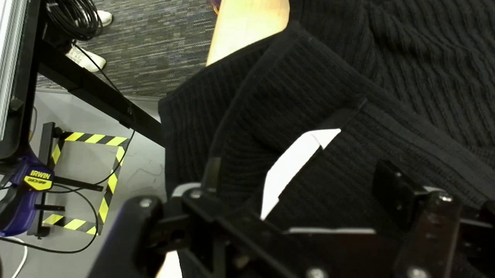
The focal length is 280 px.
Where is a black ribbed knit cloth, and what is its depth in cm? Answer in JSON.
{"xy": [247, 108], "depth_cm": 20.9}
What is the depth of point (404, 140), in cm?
18.9
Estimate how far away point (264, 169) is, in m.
0.20
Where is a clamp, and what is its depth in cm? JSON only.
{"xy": [29, 189], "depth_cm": 47.0}
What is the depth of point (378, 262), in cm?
8.3
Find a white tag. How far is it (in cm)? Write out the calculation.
Location: (292, 162)
Edge pixels: (280, 156), (298, 172)
Size in the image = √((298 - 280)² + (172 - 156)²) = 24 px
True size ≈ 1.5 cm
Depth = focal length × true size / size in the image = 280 × 1.5 / 24 = 17.5 cm
